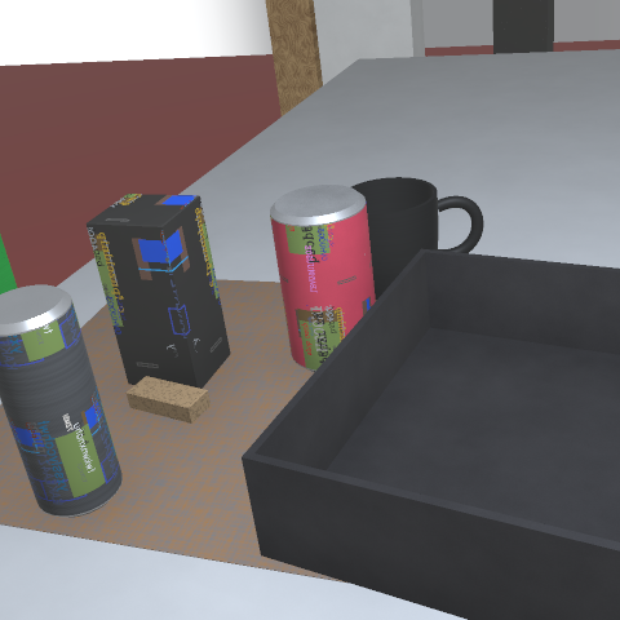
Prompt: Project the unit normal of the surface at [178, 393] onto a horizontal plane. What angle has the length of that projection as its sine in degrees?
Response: 0 degrees

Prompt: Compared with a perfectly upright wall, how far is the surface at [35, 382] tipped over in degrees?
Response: 0 degrees

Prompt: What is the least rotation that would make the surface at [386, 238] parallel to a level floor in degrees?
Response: 89 degrees

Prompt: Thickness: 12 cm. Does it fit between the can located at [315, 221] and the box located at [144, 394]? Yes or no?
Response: No

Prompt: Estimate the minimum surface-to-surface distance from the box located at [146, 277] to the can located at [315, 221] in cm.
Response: 5 cm

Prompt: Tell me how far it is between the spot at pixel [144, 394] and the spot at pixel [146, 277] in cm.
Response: 8 cm

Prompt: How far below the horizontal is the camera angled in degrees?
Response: 28 degrees

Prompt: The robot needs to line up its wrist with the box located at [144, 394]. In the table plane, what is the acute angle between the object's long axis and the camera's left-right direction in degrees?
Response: 29 degrees

